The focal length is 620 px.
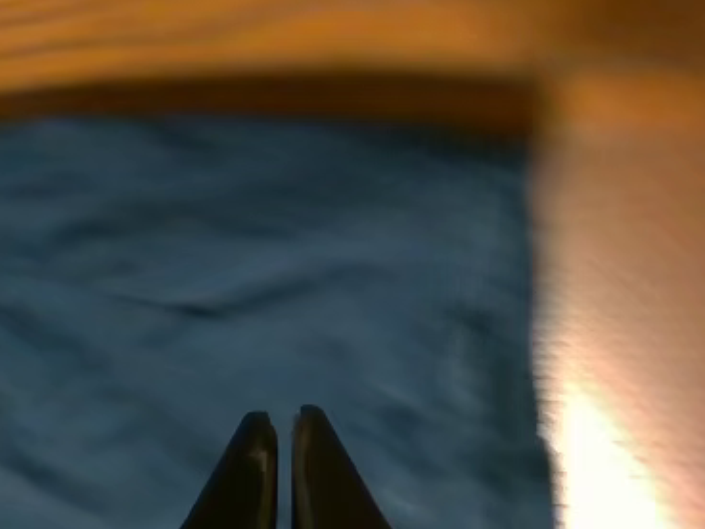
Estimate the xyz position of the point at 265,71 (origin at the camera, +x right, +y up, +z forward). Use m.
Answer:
(-0.028, 0.062, 0.196)

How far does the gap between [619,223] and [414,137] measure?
60 millimetres

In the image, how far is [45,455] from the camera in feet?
0.88

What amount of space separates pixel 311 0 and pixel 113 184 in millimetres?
104

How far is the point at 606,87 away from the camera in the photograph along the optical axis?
164 millimetres

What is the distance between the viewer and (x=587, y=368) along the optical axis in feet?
0.60

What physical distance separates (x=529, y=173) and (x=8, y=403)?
247 mm

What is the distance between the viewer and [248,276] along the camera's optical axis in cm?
21.6

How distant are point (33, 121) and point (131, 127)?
0.169 ft

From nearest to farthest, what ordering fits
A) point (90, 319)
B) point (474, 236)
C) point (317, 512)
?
point (317, 512), point (474, 236), point (90, 319)

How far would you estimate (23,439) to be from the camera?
0.27 metres

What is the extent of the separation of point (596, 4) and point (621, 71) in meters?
0.02

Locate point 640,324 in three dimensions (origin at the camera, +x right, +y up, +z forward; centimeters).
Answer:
(7.6, -1.6, 17.6)

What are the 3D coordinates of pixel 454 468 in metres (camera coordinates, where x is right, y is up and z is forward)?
(0.031, -0.064, 0.203)

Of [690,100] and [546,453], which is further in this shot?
[546,453]

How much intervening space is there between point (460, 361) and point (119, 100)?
5.93 inches

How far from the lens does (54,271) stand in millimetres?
251

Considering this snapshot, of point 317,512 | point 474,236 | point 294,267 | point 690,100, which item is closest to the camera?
point 317,512

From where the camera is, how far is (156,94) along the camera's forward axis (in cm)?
21.3

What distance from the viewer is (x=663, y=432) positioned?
0.18 m

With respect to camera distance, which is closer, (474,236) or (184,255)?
(474,236)

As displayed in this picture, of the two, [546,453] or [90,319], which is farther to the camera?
[90,319]

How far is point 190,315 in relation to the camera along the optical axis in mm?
228
